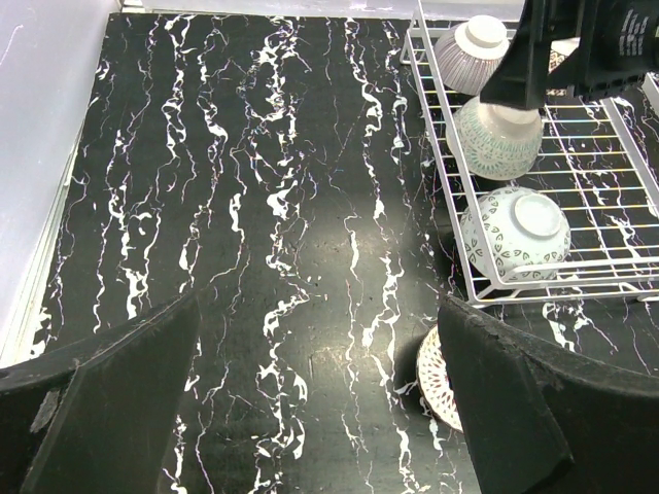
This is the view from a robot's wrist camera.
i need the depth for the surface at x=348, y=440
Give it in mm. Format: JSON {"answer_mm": 397}
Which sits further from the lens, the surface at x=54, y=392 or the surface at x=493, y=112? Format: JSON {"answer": "surface at x=493, y=112"}
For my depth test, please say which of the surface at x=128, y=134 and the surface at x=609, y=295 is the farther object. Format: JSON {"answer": "surface at x=128, y=134"}
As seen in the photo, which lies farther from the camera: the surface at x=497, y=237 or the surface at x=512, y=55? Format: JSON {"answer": "surface at x=497, y=237"}
